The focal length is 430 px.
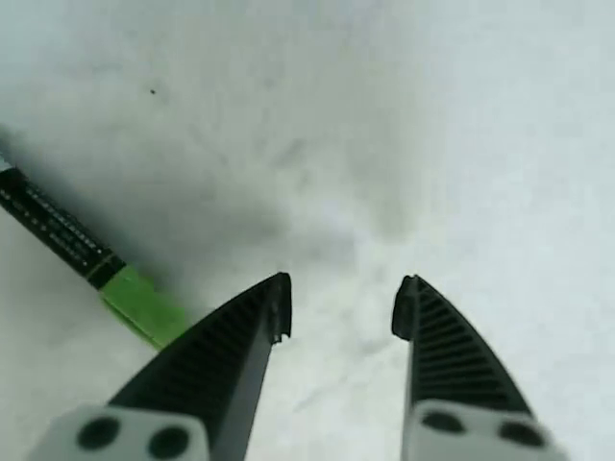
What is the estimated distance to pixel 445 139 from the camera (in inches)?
5.88

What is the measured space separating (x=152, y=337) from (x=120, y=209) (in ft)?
0.148

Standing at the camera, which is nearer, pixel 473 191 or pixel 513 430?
pixel 513 430

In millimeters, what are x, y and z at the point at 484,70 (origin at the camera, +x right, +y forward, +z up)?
(56, 145, 53)

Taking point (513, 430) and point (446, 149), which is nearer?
point (513, 430)

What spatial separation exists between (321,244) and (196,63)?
7.2cm

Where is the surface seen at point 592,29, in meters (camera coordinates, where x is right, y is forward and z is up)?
(0.092, 0.144, 0.067)

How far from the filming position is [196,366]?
0.096 meters

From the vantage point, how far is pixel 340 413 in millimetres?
171

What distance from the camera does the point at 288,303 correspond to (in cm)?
13.1

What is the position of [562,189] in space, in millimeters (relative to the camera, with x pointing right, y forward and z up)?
(88, 157, 15)

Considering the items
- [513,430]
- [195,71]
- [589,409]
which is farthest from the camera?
[589,409]

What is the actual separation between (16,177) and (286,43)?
95 millimetres

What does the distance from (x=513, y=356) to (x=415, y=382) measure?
0.100 metres

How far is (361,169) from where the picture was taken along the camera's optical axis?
14.9cm

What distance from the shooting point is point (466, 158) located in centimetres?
15.1

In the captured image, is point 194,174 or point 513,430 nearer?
point 513,430

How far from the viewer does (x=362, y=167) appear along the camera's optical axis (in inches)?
5.88

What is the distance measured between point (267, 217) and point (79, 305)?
0.242 ft

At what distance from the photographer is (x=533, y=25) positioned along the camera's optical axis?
5.60 inches

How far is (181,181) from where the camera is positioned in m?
0.146

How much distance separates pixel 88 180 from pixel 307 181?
0.237ft

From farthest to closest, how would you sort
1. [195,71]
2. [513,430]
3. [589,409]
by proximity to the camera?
[589,409] > [195,71] > [513,430]
